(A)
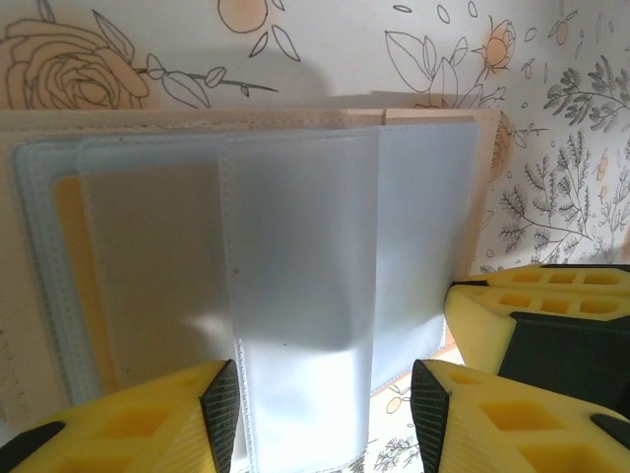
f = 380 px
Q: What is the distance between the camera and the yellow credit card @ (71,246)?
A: about 3.0 in
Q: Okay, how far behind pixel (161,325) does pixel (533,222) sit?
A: about 4.1 in
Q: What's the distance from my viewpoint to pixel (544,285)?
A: about 5.5 in
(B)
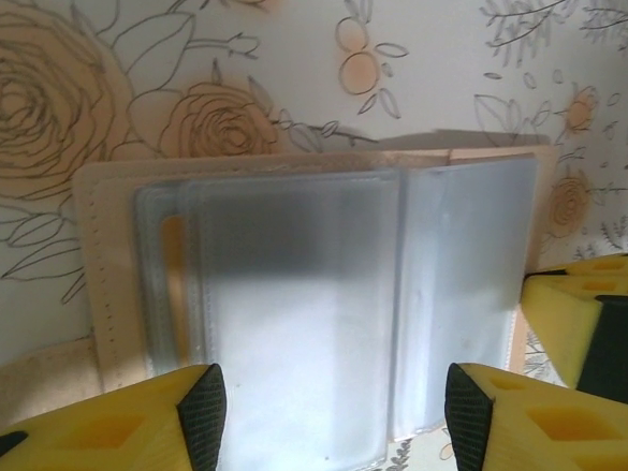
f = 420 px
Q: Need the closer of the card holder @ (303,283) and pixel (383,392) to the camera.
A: the card holder @ (303,283)
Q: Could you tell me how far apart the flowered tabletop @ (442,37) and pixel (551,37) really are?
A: about 2.0 in
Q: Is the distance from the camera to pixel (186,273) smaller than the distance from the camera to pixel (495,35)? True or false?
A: true
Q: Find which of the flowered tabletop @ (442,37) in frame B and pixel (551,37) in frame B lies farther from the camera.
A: pixel (551,37) in frame B
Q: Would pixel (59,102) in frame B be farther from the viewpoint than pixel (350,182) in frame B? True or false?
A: false
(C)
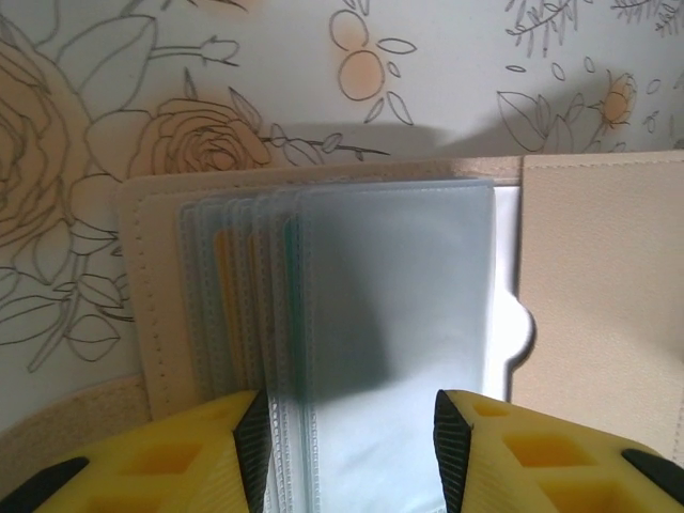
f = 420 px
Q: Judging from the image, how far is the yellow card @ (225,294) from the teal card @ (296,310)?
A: about 0.6 in
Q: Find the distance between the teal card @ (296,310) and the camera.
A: about 3.6 in
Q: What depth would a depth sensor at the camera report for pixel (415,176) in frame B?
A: about 4.9 in
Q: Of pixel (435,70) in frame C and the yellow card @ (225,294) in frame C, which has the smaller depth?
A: the yellow card @ (225,294) in frame C
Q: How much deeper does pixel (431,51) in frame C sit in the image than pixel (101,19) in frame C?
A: about 1.3 in
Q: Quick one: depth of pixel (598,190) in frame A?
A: about 9.2 in
